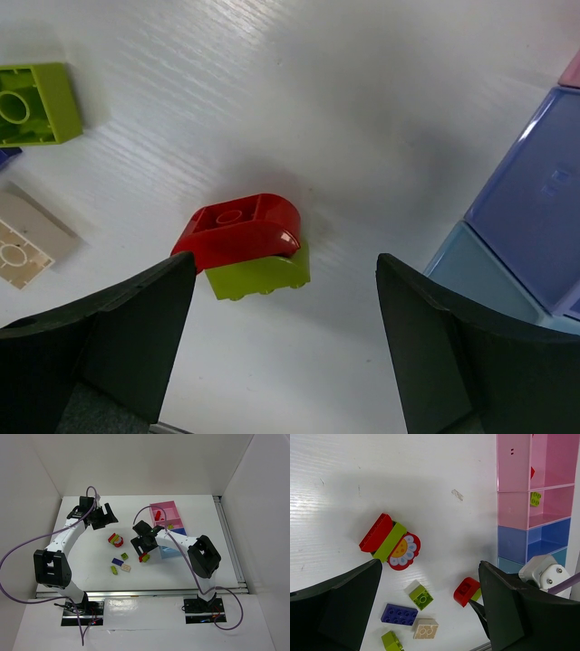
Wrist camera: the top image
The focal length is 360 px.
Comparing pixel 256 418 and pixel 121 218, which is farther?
pixel 256 418

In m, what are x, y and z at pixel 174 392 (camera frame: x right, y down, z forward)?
(-0.088, 0.127, 0.251)

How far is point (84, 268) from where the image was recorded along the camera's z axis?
204 millimetres

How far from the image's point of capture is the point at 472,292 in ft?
0.536

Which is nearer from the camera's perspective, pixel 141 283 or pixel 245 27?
pixel 141 283

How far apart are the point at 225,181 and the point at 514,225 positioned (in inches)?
5.34

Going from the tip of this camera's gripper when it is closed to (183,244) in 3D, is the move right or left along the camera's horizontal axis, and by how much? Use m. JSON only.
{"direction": "left", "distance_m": 0.045}

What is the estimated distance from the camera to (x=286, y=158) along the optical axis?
0.175 metres

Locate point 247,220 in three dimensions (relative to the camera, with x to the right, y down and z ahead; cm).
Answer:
(-2.4, 0.3, 17.0)

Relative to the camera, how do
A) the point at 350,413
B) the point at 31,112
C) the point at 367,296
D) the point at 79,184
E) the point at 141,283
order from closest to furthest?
the point at 141,283 < the point at 31,112 < the point at 79,184 < the point at 367,296 < the point at 350,413

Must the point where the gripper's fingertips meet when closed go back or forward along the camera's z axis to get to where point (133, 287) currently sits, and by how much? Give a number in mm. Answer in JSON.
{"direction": "back", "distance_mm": 48}

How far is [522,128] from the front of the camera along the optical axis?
0.169 meters

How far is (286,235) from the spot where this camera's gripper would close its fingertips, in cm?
1.4

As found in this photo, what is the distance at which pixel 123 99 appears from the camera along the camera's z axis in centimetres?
16.2

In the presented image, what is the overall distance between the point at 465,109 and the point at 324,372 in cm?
18.5

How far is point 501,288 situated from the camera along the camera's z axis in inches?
5.81

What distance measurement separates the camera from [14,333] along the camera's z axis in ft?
0.212

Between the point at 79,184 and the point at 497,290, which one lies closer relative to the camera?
the point at 497,290

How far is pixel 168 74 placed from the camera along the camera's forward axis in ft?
0.516

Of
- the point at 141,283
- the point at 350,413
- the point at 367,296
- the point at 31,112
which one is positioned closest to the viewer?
the point at 141,283

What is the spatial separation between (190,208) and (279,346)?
10.9 cm

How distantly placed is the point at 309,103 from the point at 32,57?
0.124 metres

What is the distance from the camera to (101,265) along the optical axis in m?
0.202

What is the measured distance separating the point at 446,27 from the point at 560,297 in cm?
11.5

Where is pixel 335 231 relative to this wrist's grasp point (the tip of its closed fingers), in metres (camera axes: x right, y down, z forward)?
(0.026, -0.010, 0.044)

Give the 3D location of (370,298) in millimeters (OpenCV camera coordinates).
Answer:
(43, 50, 213)

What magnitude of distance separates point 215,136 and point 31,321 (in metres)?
0.112
